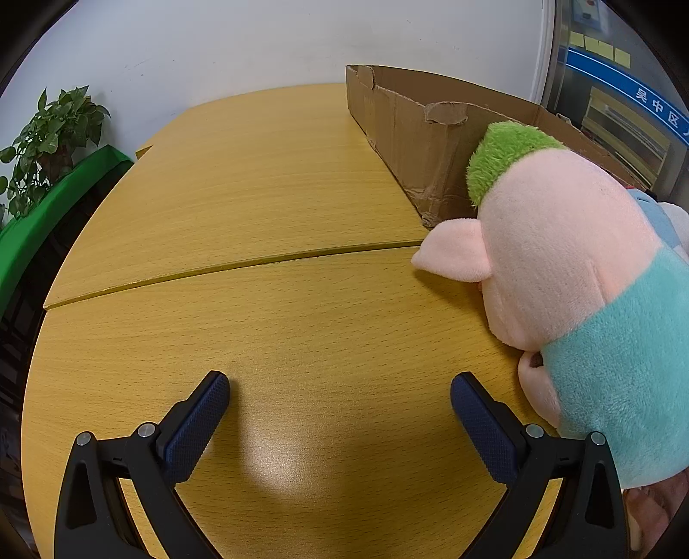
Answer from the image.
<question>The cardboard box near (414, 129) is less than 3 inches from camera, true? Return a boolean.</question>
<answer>False</answer>
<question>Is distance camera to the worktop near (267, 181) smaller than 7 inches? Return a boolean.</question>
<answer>False</answer>
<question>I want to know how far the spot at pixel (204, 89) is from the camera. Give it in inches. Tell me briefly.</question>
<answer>Somewhere near 22.6 inches.</answer>
